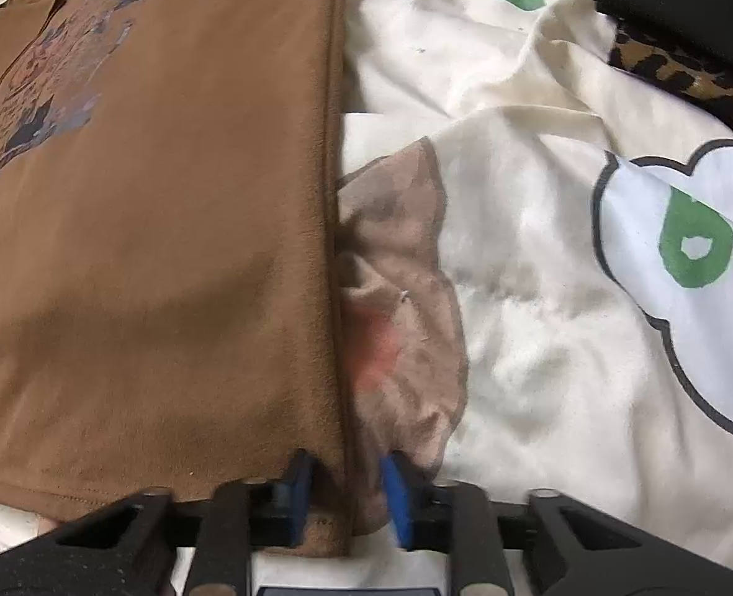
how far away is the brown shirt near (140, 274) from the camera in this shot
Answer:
Roughly 19.7 centimetres from the viewpoint.
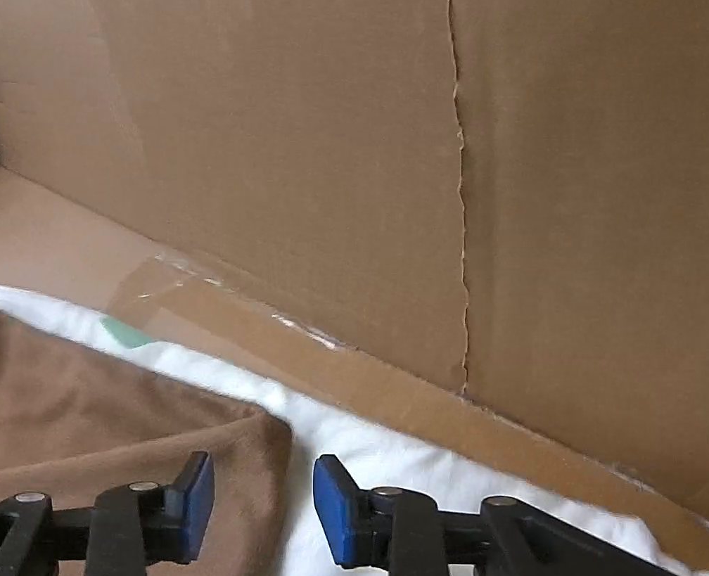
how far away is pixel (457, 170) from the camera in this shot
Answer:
Roughly 16.3 centimetres from the viewpoint.
